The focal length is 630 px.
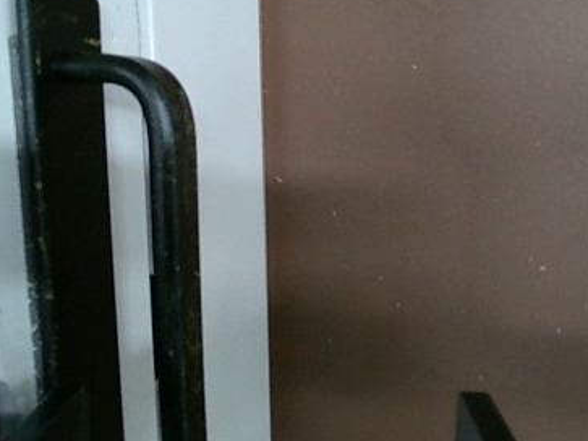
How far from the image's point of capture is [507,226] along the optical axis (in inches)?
10.98

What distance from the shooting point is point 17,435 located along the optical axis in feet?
0.42

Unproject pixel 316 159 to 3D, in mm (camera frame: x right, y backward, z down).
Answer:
(11, -300, -29)

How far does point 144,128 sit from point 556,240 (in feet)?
0.61

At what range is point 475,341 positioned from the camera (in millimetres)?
293

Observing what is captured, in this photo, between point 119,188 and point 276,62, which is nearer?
point 119,188

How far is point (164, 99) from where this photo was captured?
139mm

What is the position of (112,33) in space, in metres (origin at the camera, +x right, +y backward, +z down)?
(-0.051, -0.176, -0.053)

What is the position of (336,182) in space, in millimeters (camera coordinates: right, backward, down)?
(20, -299, -18)

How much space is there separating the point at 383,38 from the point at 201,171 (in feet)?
0.35

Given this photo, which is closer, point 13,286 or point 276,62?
point 13,286

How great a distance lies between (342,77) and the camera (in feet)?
0.95

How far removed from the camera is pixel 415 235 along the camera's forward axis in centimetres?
29.2

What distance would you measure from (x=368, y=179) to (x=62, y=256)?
0.17 metres

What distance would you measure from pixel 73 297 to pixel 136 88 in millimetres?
54

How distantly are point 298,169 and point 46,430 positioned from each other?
0.19m

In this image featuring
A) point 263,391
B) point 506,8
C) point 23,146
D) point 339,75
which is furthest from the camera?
point 263,391

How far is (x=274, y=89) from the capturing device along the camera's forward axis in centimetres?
30.0

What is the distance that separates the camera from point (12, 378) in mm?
144

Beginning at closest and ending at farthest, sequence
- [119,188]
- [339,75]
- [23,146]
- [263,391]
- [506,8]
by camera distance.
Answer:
[23,146] < [119,188] < [506,8] < [339,75] < [263,391]

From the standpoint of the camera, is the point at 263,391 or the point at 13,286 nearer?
the point at 13,286

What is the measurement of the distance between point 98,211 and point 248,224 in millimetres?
133

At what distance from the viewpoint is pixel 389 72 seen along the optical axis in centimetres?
28.2
